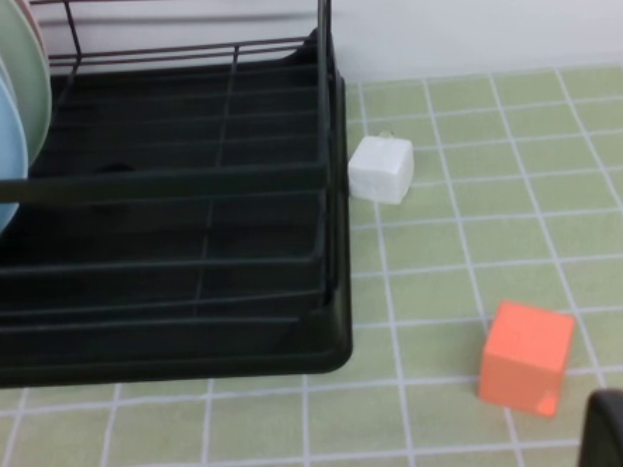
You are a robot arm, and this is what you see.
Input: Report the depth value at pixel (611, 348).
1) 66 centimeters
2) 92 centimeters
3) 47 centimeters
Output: 3
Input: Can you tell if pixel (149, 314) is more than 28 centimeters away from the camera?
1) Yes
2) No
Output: 1
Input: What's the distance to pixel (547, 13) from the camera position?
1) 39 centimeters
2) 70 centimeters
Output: 2
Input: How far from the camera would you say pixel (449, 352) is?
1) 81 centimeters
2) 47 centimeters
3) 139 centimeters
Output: 2
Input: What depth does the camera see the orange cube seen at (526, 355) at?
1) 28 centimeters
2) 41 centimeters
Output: 2
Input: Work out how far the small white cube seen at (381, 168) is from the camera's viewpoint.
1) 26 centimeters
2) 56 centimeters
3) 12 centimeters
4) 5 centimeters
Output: 2
